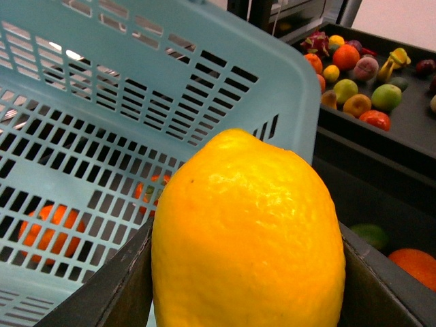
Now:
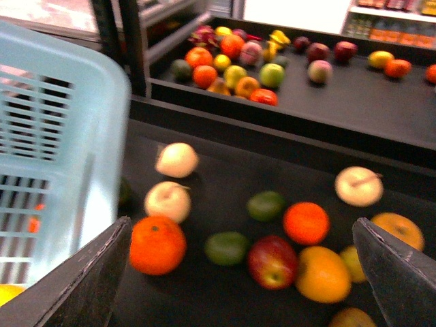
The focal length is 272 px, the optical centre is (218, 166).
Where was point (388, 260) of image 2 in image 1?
on the gripper
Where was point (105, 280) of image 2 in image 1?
on the gripper
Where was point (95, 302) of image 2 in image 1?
on the gripper
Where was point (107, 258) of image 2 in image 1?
on the gripper
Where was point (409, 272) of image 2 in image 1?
on the gripper
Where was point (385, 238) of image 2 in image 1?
on the gripper
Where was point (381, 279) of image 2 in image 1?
on the gripper
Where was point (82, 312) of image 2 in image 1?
on the gripper
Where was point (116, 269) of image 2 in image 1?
on the gripper
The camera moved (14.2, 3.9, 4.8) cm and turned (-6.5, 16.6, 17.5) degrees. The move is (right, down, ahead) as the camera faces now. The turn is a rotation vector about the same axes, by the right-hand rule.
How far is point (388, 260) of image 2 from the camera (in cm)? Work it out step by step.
Match in image 1: it moves with the camera, so can't triangulate
Depth by eye: about 8.2 cm
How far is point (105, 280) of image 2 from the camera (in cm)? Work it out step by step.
Match in image 1: it moves with the camera, so can't triangulate
Depth by eye: about 8.1 cm
